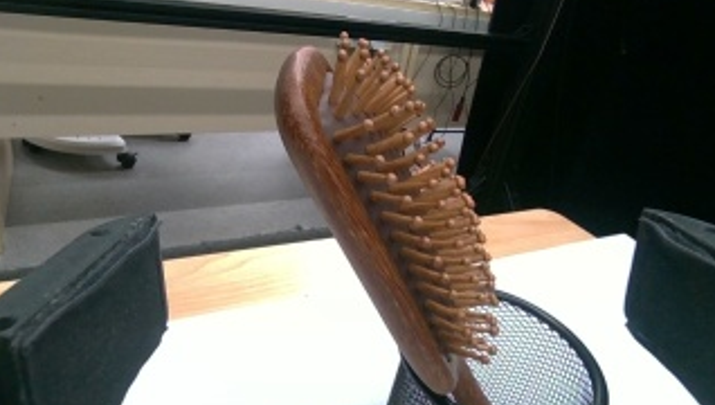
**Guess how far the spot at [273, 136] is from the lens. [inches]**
About 88.7 inches.

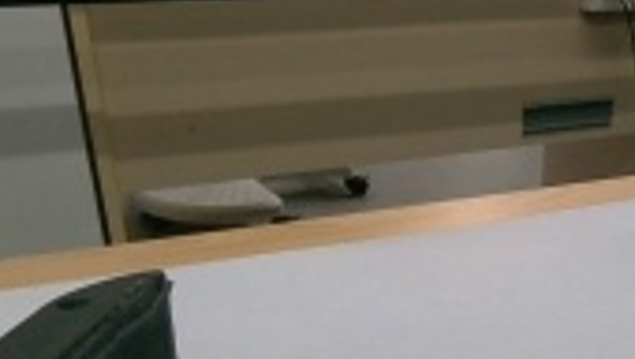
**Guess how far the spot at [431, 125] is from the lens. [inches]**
About 62.5 inches.

